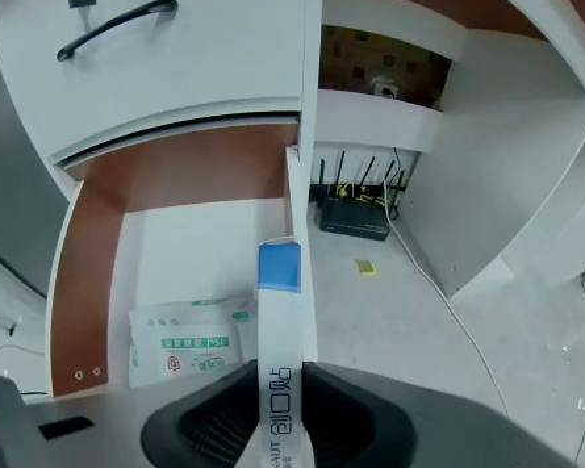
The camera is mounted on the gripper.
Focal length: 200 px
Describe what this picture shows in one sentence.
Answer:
A gripper holds a narrow white and blue box over an open drawer with a white and green packet inside, next to a black router with several antennas on the floor.
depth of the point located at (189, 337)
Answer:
around 18.0 cm
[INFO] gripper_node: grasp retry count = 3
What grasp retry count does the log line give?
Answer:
3 retries
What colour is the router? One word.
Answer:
Black
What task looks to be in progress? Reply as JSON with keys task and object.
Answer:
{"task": "putting an item into or taking it out of an open drawer", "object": "narrow white and blue box"}
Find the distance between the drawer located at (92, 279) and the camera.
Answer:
around 19.4 cm
